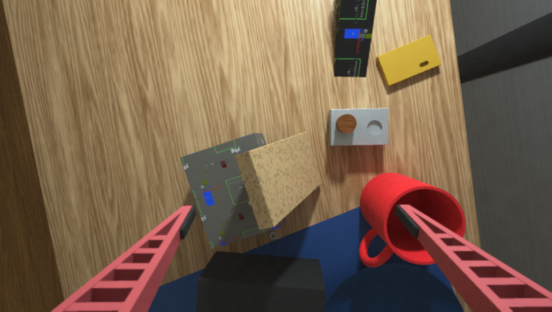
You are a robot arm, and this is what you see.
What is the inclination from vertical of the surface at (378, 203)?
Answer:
Around 0°
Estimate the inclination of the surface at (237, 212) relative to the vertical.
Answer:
Around 90°
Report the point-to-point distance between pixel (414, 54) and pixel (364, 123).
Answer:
Around 111 mm
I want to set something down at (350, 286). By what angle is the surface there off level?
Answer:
Around 28°
